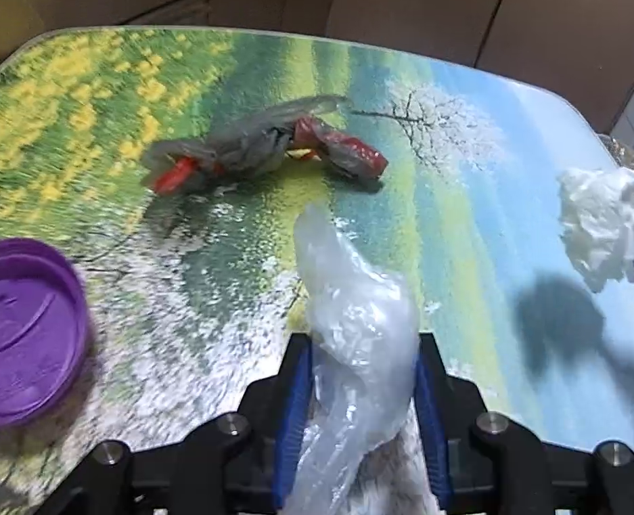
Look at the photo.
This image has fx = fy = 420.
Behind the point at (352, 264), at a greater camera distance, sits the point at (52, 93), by 5.2 inches.
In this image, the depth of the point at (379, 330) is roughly 4.1 inches.
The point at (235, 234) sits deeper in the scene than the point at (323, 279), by 2.9 inches.
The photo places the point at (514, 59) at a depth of 37.4 inches.
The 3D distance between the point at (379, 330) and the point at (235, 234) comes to 4.3 inches.
